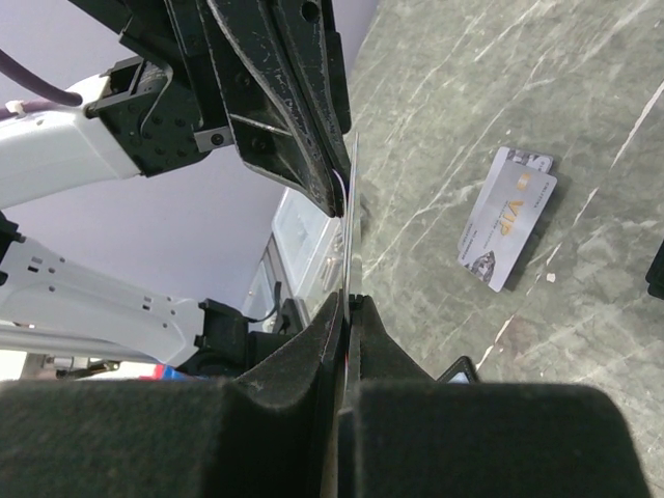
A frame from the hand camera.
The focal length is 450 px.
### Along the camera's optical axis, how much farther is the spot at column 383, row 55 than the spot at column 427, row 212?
6.9 inches

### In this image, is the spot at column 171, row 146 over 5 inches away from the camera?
yes

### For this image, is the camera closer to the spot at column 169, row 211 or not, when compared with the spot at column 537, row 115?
no

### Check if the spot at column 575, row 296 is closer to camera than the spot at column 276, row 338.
yes

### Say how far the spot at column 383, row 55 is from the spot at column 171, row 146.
15.1 inches

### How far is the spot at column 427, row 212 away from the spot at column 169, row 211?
19.7 inches

